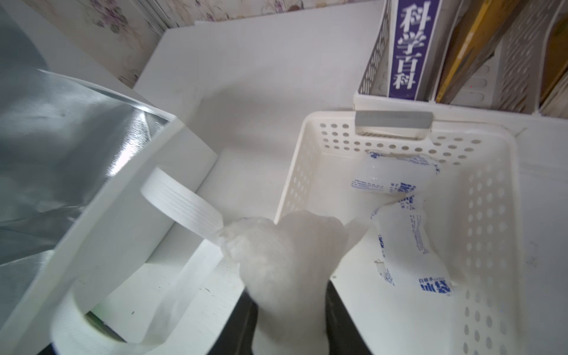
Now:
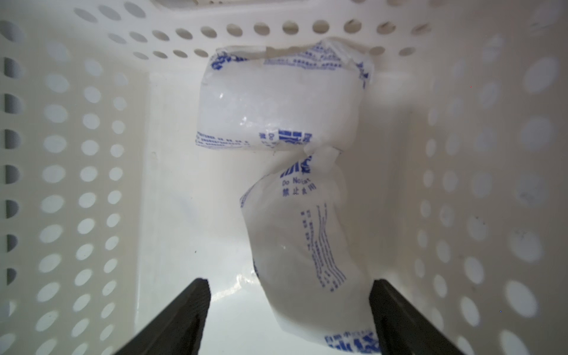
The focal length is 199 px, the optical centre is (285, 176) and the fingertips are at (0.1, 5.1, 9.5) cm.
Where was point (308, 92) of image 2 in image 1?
[415, 171]
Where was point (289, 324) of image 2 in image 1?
[399, 271]
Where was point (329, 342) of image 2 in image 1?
[421, 283]
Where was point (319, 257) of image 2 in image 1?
[417, 238]
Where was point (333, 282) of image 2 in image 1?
[424, 250]
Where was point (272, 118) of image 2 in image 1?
[398, 178]
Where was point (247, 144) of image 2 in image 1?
[381, 188]
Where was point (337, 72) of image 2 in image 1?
[427, 166]
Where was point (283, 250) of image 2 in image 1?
[399, 232]
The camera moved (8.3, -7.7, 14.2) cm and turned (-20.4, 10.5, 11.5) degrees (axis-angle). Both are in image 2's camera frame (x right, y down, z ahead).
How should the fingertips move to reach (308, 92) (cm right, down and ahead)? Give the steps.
Same point in image 1: (415, 171)
Lens distortion: small
Corrected for the turn = (415, 171) rotated by (20.4, -10.5, -11.5) degrees = (367, 78)
Disparity in x = 367 - 308 = 59 px
Pixels from centre = 367 - 285 = 82 px
Depth = (focal length * move right - pixels from centre * move ahead) / disparity = (199 * 8.3 - 82 * 14.2) / 59 = (1651.7 - 1164.4) / 59 = 487.3 / 59 = 8.3 cm
Right of the camera: about 1.0 cm
Down from the camera: about -3.3 cm
Offset = (right, down, depth) - fingertips = (1.0, -3.3, 8.3) - (0.1, 5.1, 9.5) = (0.9, -8.4, -1.2) cm
Between the fingers? no
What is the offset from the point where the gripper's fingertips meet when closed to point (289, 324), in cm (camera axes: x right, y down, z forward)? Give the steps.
Same point in image 1: (399, 271)
Lens distortion: small
Corrected for the turn = (399, 271) rotated by (20.4, -10.5, -11.5) degrees = (356, 173)
Disparity in y = 173 - 324 = -151 px
Pixels from centre = 173 - 176 = -3 px
Depth = (focal length * move down - pixels from centre * move ahead) / disparity = (199 * (-7.7) - (-3) * 14.2) / (-151) = (-1532.3 - (-42.6)) / (-151) = -1489.7 / (-151) = 9.9 cm
Right of the camera: about 0.2 cm
Down from the camera: about 6.9 cm
Offset = (right, down, depth) - fingertips = (0.2, 6.9, 9.9) - (0.1, 5.1, 9.5) = (0.1, 1.8, 0.4) cm
Between the fingers? maybe
